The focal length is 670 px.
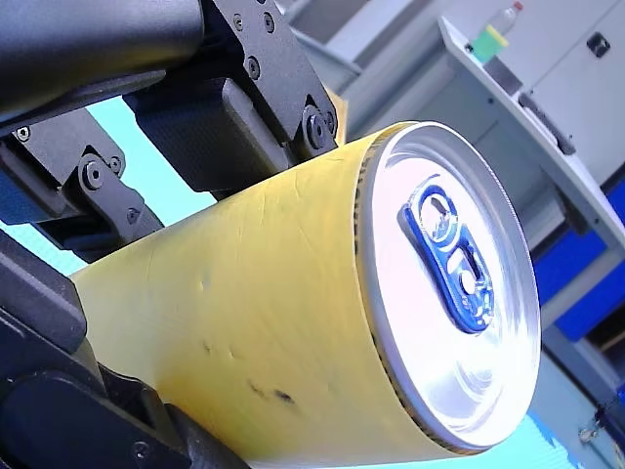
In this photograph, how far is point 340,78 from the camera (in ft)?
7.797

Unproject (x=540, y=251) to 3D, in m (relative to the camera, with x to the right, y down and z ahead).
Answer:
(1.058, -0.048, 2.355)

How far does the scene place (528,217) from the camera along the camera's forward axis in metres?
2.304

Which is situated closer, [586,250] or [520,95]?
[520,95]

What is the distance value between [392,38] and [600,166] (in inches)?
37.75

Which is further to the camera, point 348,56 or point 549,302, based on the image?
point 348,56

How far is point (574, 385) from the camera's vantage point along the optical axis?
101.50 inches

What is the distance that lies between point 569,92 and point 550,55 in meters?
0.156

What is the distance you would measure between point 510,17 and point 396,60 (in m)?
0.593

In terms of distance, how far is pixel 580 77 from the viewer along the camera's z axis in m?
2.048

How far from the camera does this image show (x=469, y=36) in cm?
211.4

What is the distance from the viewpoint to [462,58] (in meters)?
1.411

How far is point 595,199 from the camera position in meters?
1.489

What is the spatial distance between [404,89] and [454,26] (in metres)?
0.305

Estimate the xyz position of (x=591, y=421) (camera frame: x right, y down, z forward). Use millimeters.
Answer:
(1273, 615, 2216)

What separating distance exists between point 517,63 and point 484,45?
0.666 m

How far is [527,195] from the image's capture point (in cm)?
227.1

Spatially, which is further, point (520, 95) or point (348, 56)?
point (348, 56)

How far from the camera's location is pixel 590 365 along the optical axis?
8.443 ft

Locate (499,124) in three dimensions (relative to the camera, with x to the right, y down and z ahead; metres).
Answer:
(0.835, -0.498, 2.188)

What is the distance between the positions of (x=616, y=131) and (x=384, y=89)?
0.923 m
